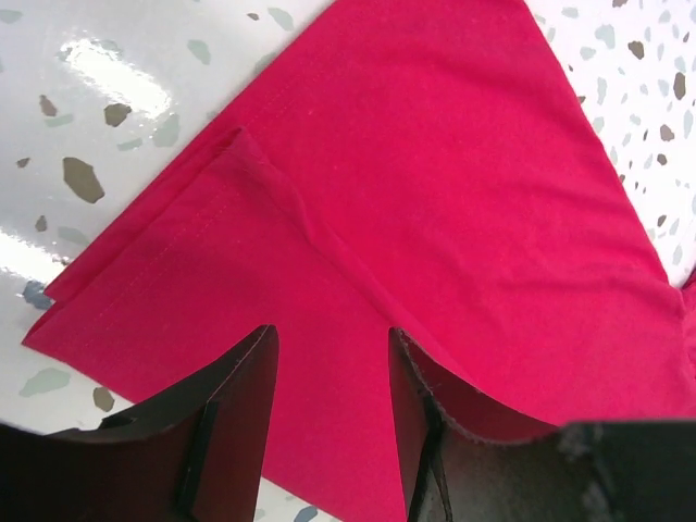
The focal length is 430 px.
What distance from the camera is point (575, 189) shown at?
1.014 ft

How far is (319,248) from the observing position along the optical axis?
22.9 centimetres

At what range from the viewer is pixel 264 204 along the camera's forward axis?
0.702ft

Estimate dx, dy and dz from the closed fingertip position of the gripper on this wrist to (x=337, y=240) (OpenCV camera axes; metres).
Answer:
(-0.001, -0.037, 0.085)

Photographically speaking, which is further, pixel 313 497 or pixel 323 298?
pixel 313 497

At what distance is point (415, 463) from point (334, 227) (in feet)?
0.543

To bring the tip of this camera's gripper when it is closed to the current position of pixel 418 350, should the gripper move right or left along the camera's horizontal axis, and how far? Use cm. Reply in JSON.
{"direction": "right", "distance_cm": 2.5}

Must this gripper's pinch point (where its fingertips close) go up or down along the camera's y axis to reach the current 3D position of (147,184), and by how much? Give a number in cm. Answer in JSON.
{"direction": "up", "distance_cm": 6.2}

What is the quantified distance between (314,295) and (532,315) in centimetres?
17.4

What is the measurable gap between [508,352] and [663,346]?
195mm

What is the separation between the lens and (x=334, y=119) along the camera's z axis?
227 mm

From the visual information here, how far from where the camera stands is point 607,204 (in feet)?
1.066

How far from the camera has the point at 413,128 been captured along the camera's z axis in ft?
0.809

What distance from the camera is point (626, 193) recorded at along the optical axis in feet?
1.108

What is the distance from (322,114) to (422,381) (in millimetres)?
170

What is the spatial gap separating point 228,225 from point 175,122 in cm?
5.4

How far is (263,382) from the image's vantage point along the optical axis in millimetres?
121

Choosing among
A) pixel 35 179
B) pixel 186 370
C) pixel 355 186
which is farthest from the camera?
pixel 355 186

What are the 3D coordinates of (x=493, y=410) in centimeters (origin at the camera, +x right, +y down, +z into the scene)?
(2.5, 2.7, 7.8)

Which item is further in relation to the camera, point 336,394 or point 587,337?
point 587,337

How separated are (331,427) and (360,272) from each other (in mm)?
99

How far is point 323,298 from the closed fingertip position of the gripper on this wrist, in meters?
0.094

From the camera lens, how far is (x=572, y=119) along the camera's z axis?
295mm

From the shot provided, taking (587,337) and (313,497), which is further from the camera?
(587,337)

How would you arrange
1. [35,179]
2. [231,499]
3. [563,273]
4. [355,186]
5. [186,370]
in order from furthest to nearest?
1. [563,273]
2. [355,186]
3. [186,370]
4. [35,179]
5. [231,499]

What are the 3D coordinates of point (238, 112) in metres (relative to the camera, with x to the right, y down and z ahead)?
(-0.057, -0.074, 0.205)

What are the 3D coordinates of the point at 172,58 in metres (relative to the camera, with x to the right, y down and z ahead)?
(-0.083, -0.094, 0.192)
